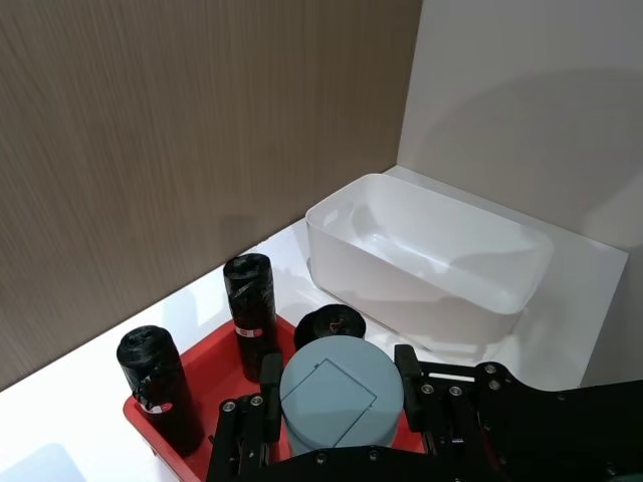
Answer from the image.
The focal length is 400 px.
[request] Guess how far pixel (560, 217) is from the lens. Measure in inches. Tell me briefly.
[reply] Roughly 29.2 inches from the viewpoint.
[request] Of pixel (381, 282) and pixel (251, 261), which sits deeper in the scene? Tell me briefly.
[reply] Pixel (381, 282), I'd say.
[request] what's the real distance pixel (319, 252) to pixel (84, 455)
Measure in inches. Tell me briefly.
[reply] About 13.6 inches.
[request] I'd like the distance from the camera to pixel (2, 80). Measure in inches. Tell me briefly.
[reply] Estimated at 13.1 inches.
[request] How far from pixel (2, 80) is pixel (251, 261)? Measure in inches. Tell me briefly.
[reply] Just about 10.3 inches.
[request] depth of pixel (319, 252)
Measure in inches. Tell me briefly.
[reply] 21.7 inches or so.
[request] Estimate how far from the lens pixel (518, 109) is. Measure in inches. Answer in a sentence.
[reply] That's 28.1 inches.
